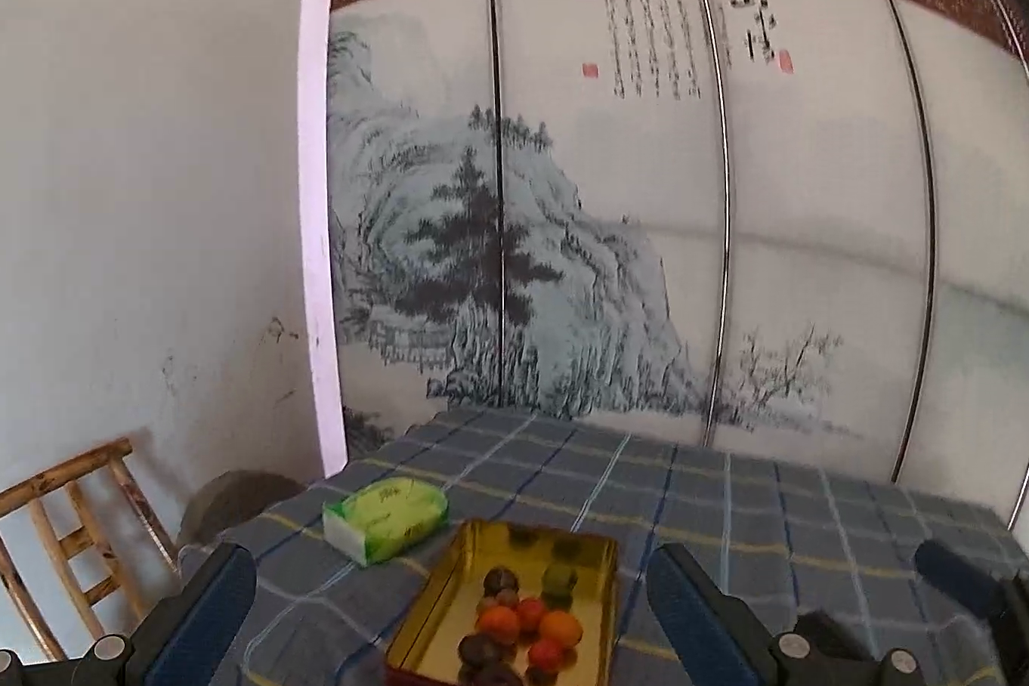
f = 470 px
Before the grasp: does the green tissue pack seen at (379, 520) fit within a 10cm grip aperture? (Y/N)
Y.

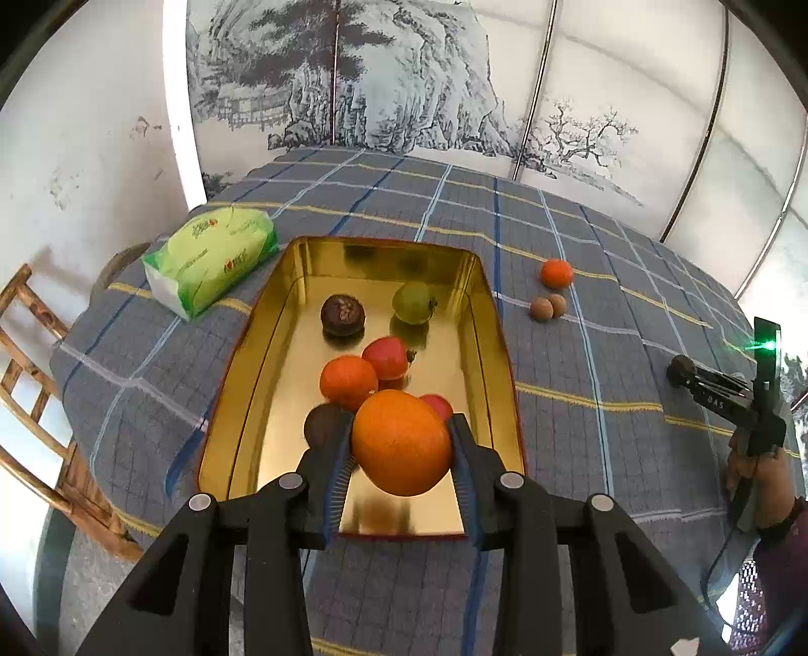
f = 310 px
Before the grasp: does the dark brown fruit seen at (341, 315) fit within a 2cm grip aperture? (Y/N)
N.

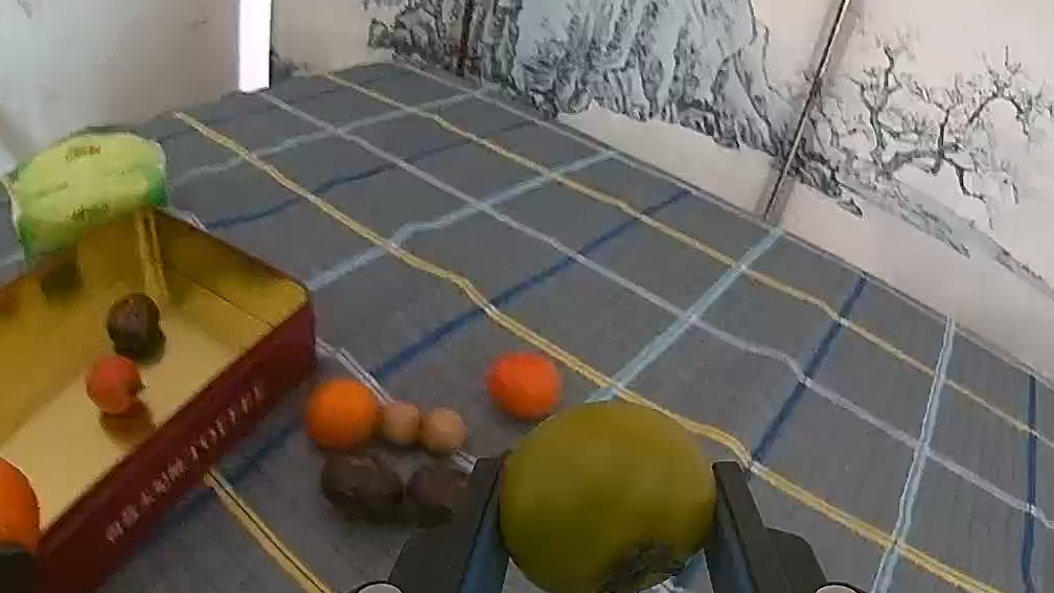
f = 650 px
Before the grasp: does the green fruit seen at (610, 496) fit within a 5cm grip aperture? (Y/N)
Y.

